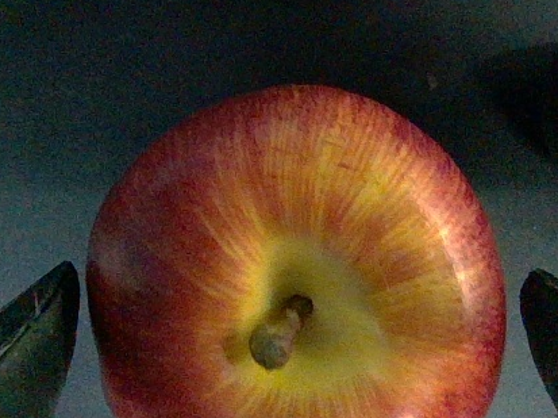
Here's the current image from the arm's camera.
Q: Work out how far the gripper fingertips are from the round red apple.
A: Approx. 2.2 centimetres
